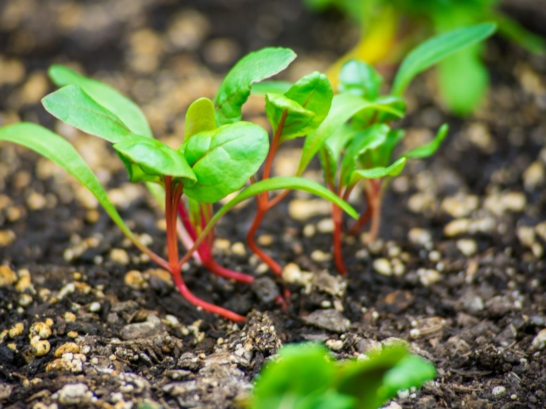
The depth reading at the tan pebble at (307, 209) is 181 mm.
